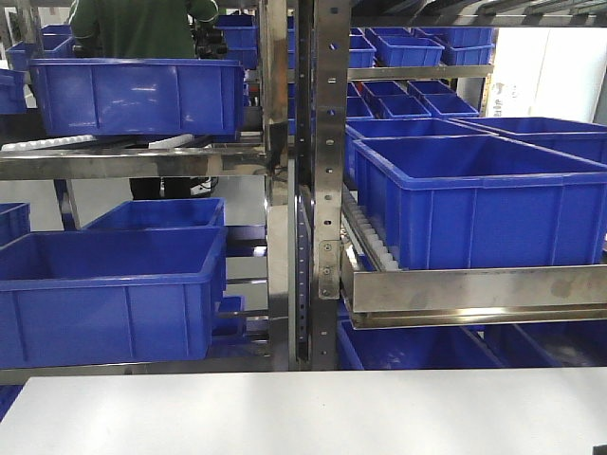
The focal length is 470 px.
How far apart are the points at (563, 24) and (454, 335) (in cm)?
100.9
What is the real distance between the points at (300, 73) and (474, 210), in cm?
83.5
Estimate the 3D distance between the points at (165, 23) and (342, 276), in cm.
200.3
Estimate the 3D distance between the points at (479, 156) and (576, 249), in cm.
46.1
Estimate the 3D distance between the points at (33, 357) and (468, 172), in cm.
102.7
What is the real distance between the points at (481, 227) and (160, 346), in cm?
60.5
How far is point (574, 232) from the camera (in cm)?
74.7
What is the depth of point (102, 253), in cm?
115.7
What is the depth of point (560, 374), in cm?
77.6
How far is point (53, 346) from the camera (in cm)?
85.5
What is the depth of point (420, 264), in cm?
74.4
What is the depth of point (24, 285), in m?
0.81
